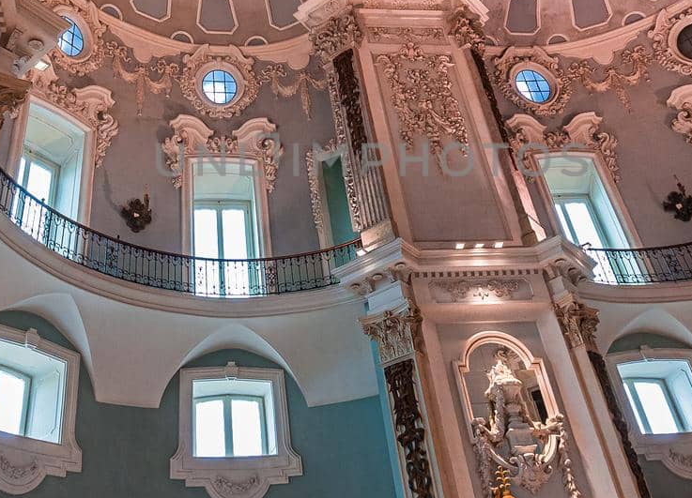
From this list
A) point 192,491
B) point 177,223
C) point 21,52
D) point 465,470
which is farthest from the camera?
point 177,223

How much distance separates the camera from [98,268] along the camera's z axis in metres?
12.2

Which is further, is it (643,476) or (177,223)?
(177,223)

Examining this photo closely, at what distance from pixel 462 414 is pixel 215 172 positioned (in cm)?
676

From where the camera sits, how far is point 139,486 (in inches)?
442

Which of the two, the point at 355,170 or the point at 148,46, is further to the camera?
the point at 148,46

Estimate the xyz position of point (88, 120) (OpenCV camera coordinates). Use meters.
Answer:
(-4.27, -2.16, 13.41)

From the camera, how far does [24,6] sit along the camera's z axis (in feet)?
25.3

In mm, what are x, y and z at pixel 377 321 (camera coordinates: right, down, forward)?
(422, 905, 10643)

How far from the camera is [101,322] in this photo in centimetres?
1169

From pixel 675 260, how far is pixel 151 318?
9.01 meters

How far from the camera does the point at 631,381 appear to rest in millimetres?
13734

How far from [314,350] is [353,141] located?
3279 mm

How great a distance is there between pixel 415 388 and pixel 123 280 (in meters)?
4.66

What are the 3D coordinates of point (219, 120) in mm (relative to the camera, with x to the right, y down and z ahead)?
(-2358, -2424, 14976)

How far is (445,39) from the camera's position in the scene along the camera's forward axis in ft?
45.5

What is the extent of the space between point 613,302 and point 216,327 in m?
6.45

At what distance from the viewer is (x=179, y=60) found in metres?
15.1

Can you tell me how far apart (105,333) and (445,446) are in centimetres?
512

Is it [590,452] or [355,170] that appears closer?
[590,452]

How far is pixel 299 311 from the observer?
12.6 metres

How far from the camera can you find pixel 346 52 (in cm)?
1344

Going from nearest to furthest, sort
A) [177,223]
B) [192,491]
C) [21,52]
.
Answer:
[21,52], [192,491], [177,223]
